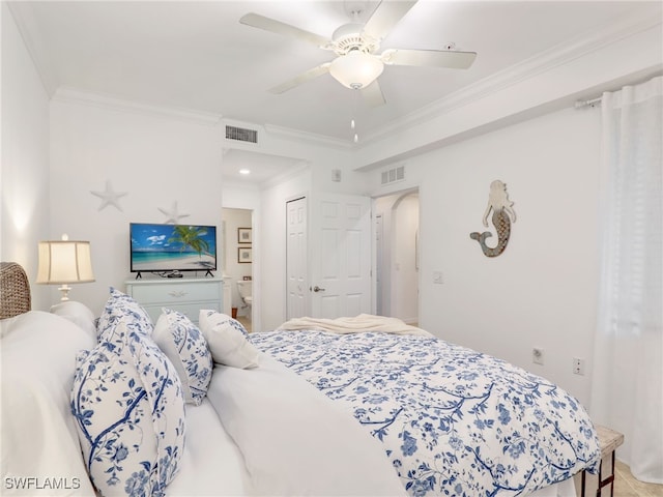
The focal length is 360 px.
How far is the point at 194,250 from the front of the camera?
3.66 metres

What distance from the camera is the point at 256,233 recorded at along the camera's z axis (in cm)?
603

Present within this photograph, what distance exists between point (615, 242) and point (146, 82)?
3.76m

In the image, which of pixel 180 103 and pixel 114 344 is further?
pixel 180 103

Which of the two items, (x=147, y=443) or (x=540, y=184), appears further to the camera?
(x=540, y=184)

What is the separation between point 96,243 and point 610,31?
4.24 metres

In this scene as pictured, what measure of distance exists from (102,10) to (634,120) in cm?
338

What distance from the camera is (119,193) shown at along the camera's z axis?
342cm

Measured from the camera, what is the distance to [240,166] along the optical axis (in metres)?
4.79

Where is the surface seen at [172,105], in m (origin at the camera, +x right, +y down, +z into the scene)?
(-1.53, -1.38, 3.51)

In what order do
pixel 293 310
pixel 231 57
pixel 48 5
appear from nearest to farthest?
1. pixel 48 5
2. pixel 231 57
3. pixel 293 310

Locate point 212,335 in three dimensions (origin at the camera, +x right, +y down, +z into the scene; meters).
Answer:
(-0.53, 0.39, 1.63)

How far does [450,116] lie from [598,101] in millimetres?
1173

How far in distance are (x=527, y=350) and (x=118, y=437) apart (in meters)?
3.02

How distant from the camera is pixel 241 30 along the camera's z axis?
2.34 m

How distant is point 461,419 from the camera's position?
4.21 ft

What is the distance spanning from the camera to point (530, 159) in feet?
9.84

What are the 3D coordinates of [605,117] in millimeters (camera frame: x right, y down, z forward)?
(1858, -889, 2475)

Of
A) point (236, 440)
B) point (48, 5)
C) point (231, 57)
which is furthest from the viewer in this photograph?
point (231, 57)

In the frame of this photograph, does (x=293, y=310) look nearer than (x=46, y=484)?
No

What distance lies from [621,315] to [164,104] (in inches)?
161

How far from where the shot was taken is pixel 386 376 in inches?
63.1

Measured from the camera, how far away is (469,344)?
11.4 ft
